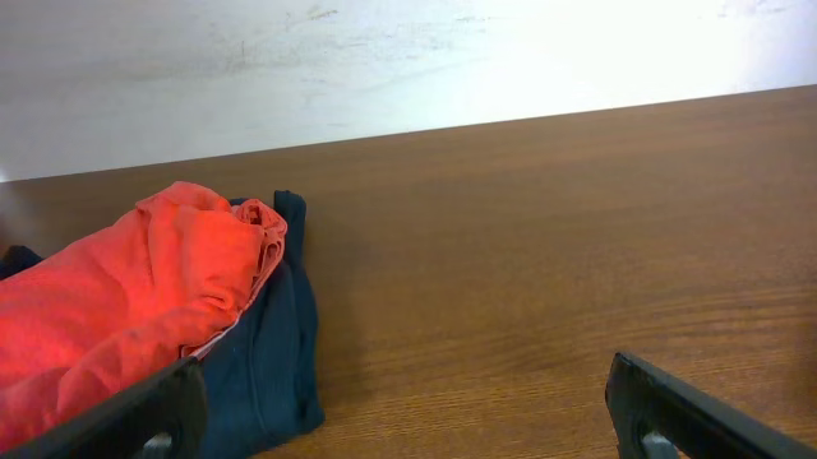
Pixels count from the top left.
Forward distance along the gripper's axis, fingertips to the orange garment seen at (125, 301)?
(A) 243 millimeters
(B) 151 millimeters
(B) 151 millimeters
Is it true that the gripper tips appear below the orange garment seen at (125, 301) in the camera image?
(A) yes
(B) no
(A) yes
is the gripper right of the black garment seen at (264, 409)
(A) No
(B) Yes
(B) Yes
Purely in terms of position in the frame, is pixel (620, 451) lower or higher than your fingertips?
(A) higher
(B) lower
(B) lower
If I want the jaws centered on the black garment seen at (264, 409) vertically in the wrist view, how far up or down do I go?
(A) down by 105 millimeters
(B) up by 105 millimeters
(A) down by 105 millimeters
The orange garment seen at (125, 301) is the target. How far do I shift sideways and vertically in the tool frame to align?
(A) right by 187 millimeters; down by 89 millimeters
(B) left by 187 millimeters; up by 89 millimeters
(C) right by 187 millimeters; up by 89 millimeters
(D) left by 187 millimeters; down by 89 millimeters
(D) left by 187 millimeters; down by 89 millimeters
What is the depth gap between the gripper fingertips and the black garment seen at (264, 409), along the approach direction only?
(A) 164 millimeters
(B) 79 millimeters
(B) 79 millimeters
